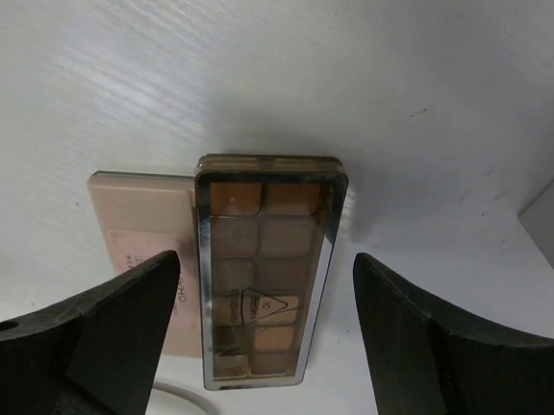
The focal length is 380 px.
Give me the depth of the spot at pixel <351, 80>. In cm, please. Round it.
Approximately 12 centimetres
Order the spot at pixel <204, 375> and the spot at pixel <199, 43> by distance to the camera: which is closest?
The spot at pixel <199, 43>
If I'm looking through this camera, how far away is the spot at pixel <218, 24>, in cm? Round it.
Approximately 11 centimetres
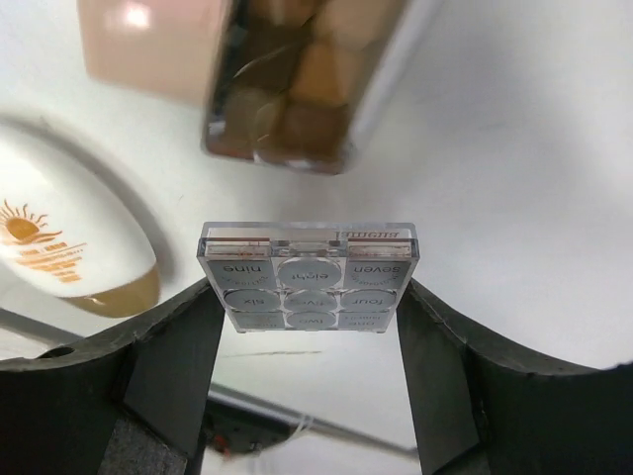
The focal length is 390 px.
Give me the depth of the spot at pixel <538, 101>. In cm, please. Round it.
Approximately 14 centimetres
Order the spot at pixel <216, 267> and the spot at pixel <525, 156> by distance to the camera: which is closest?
The spot at pixel <216, 267>
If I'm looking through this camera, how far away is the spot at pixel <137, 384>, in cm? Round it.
Approximately 8 centimetres
